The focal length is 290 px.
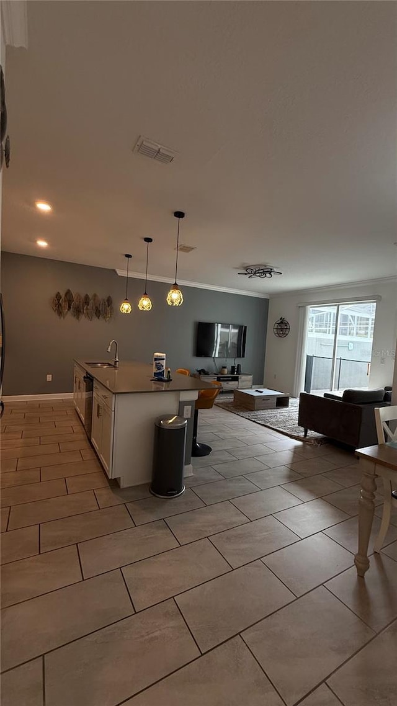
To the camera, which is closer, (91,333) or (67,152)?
(67,152)

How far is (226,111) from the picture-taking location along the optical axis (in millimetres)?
1687

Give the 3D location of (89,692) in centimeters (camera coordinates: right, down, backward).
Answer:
(-41, 129, -111)

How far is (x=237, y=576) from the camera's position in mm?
1707

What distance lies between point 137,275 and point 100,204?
324 centimetres

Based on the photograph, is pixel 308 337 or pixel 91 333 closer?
pixel 91 333

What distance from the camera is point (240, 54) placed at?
52.7 inches

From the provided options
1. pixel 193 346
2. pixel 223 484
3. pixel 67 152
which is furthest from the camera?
pixel 193 346

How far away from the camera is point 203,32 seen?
1255 mm

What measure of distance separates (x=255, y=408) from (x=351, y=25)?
16.9ft

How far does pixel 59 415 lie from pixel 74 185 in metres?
3.34

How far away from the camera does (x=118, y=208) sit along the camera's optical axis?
3070 millimetres

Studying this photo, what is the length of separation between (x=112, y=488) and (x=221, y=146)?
282 cm

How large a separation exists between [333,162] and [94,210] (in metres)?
2.34

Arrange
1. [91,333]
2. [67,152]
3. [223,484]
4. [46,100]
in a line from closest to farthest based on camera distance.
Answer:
1. [46,100]
2. [67,152]
3. [223,484]
4. [91,333]

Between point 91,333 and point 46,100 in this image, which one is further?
point 91,333

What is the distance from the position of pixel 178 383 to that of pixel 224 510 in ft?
4.07

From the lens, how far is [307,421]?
13.6ft

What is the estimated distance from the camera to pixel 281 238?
370cm

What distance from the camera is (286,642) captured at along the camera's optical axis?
1348mm

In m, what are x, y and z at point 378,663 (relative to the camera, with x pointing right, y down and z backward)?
(0.79, 1.36, -1.28)

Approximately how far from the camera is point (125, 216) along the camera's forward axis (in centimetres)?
328

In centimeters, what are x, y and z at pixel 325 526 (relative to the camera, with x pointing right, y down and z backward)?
(97, 133, -224)
